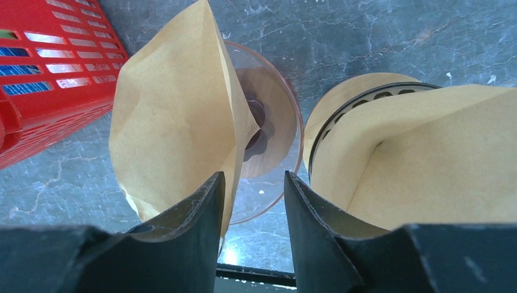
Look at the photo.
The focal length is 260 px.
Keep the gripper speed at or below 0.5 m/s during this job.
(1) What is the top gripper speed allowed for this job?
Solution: The top gripper speed allowed is 0.5 m/s.
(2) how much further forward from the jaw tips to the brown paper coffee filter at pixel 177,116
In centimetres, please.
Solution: In the pointing direction, the distance still to close between the jaws and the brown paper coffee filter at pixel 177,116 is 2.3 centimeters.
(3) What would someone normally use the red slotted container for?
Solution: It is normally used for holding or carrying things.
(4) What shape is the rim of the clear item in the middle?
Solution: Its rim is round.
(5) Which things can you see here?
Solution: Red basket, tan papers, clear round item, dark gripper fingers
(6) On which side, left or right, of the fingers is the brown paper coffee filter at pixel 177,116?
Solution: To grasp the brown paper coffee filter at pixel 177,116, the jaws have to slide left.
